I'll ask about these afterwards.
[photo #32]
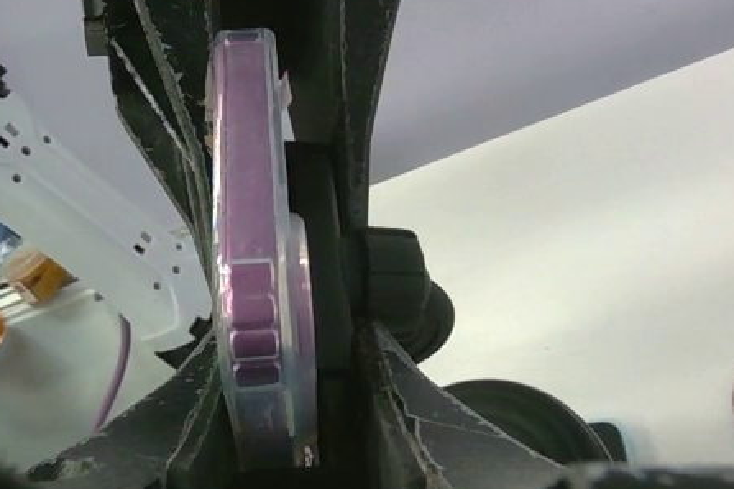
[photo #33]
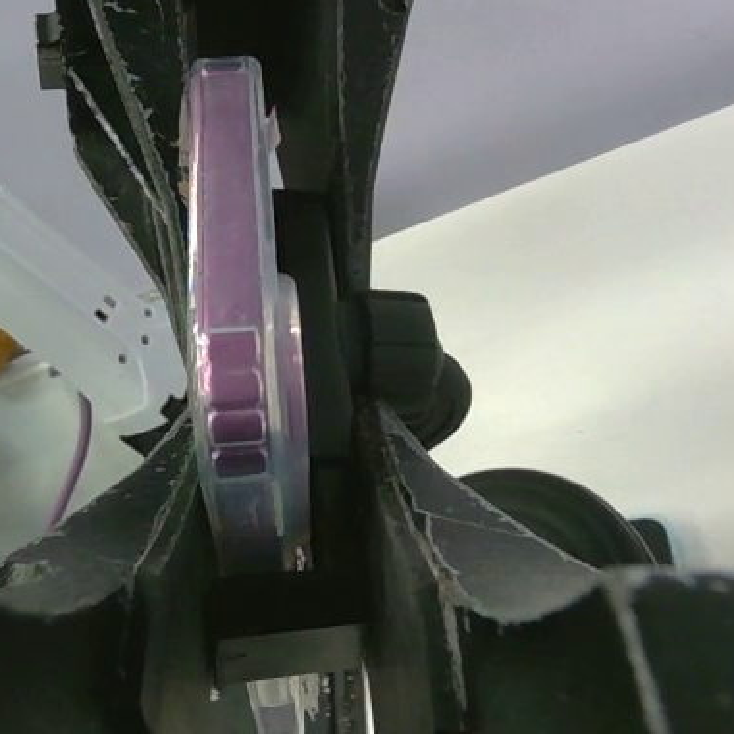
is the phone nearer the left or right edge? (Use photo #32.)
left
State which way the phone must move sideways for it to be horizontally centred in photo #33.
right
